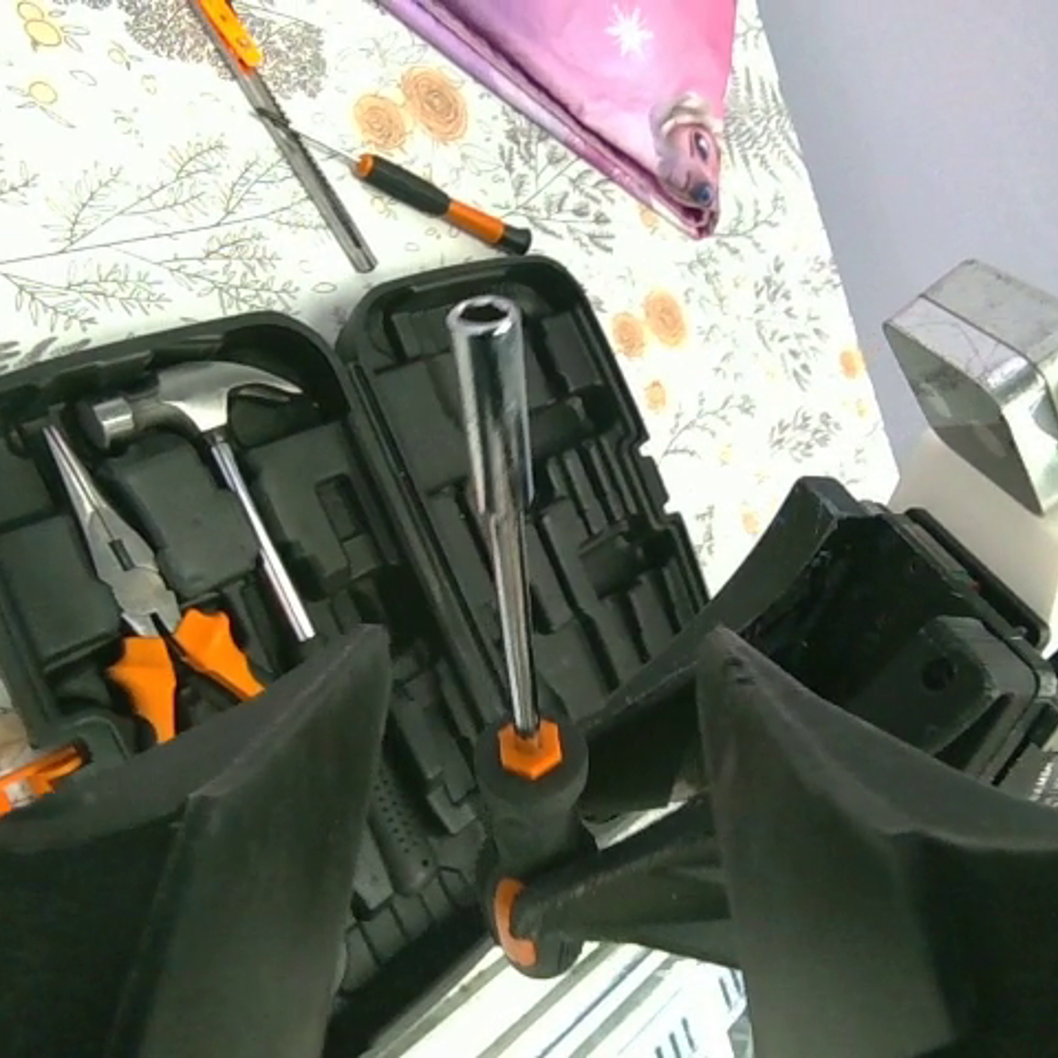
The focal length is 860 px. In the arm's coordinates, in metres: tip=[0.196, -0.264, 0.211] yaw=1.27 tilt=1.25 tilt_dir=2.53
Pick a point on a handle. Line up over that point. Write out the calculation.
Handle: pixel (146, 677)
Where the gripper would land: (180, 696)
Gap right in the picture ≈ -0.010 m
Gap up in the picture ≈ 0.006 m
Picture right, in the arm's axes = (cos(yaw), sin(yaw)) = (cos(1.27), sin(1.27)) = (0.296, 0.955)
Picture up, in the arm's axes = (-sin(yaw), cos(yaw)) = (-0.955, 0.296)
Move = gap right · picture right + gap up · picture up = -0.010 · (0.296, 0.955) + 0.006 · (-0.955, 0.296) = (-0.009, -0.008) m
Target = tip + move = (0.196, -0.264) + (-0.009, -0.008) = (0.187, -0.272) m
Distance to move = √((-0.009)² + (-0.008)²) = 0.012 m
Lined up to begin with (within 0.02 m)? 0.012 < 0.02, so yes
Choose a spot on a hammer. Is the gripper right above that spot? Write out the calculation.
Hammer: pixel (186, 397)
Where the gripper would land: (180, 696)
Gap right in the picture ≈ -0.008 m
Gap up in the picture ≈ 0.101 m
Picture right, in the arm's axes = (cos(yaw), sin(yaw)) = (cos(1.27), sin(1.27)) = (0.296, 0.955)
Picture up, in the arm's axes = (-sin(yaw), cos(yaw)) = (-0.955, 0.296)
Move = gap right · picture right + gap up · picture up = -0.008 · (0.296, 0.955) + 0.101 · (-0.955, 0.296) = (-0.099, 0.022) m
Target = tip + move = (0.196, -0.264) + (-0.099, 0.022) = (0.097, -0.242) m
Distance to move = √((-0.099)² + 0.022²) = 0.101 m
Lined up (within 0.02 m)? 0.101 ≥ 0.02, so no
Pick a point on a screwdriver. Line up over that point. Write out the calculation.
Screwdriver: pixel (375, 170)
Where the gripper would land: (180, 696)
Gap right in the picture ≈ 0.064 m
Gap up in the picture ≈ 0.238 m
Picture right, in the arm's axes = (cos(yaw), sin(yaw)) = (cos(1.27), sin(1.27)) = (0.296, 0.955)
Picture up, in the arm's axes = (-sin(yaw), cos(yaw)) = (-0.955, 0.296)
Move = gap right · picture right + gap up · picture up = 0.064 · (0.296, 0.955) + 0.238 · (-0.955, 0.296) = (-0.208, 0.132) m
Target = tip + move = (0.196, -0.264) + (-0.208, 0.132) = (-0.012, -0.132) m
Distance to move = √((-0.208)² + 0.132²) = 0.246 m
Lined up to begin with (within 0.02 m)? 0.246 ≥ 0.02, so no
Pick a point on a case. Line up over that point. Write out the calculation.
Case: pixel (358, 461)
Where the gripper would land: (180, 696)
Gap right in the picture ≈ 0.056 m
Gap up in the picture ≈ 0.093 m
Picture right, in the arm's axes = (cos(yaw), sin(yaw)) = (cos(1.27), sin(1.27)) = (0.296, 0.955)
Picture up, in the arm's axes = (-sin(yaw), cos(yaw)) = (-0.955, 0.296)
Move = gap right · picture right + gap up · picture up = 0.056 · (0.296, 0.955) + 0.093 · (-0.955, 0.296) = (-0.072, 0.081) m
Target = tip + move = (0.196, -0.264) + (-0.072, 0.081) = (0.124, -0.183) m
Distance to move = √((-0.072)² + 0.081²) = 0.108 m
Lined up to begin with (within 0.02 m)? 0.108 ≥ 0.02, so no
